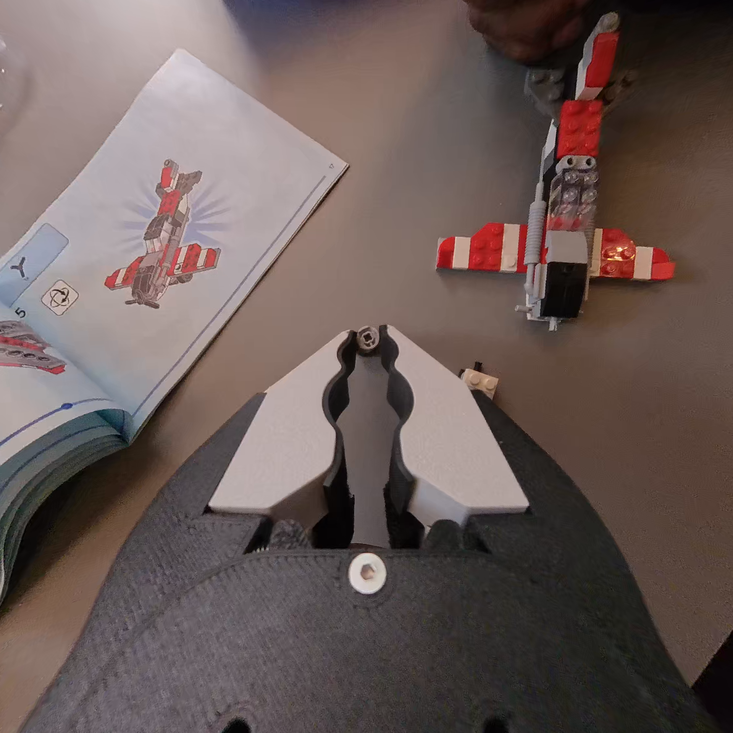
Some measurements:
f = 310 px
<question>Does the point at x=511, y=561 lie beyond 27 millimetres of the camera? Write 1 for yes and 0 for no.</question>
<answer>1</answer>
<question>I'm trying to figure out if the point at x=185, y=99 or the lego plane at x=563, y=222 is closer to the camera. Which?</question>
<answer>the lego plane at x=563, y=222</answer>
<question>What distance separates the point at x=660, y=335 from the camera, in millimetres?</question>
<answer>155 millimetres</answer>
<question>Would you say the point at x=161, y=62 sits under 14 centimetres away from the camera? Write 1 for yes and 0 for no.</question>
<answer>0</answer>
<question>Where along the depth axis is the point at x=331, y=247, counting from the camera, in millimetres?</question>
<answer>169 millimetres</answer>
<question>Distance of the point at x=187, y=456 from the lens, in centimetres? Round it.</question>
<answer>17 centimetres</answer>
